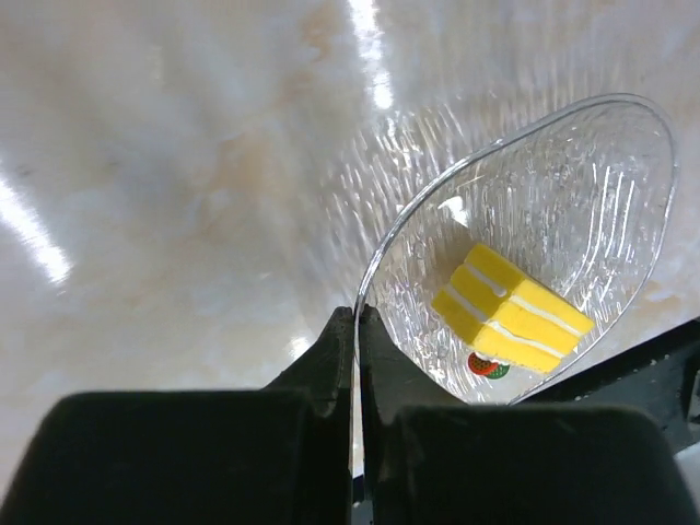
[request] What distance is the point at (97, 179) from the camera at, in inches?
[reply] 5.0 in
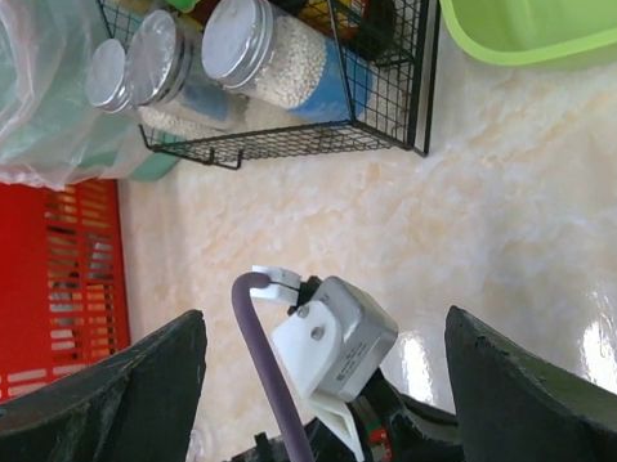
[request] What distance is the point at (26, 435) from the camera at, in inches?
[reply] 2.5 in
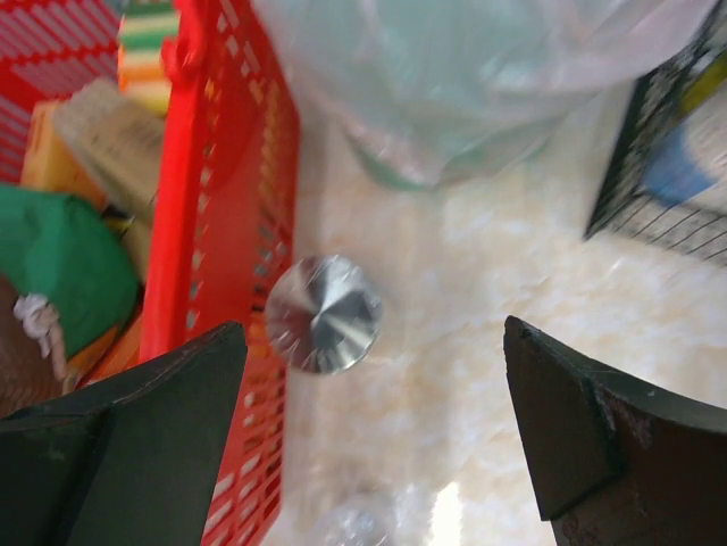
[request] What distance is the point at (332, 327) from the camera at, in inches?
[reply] 9.8 in
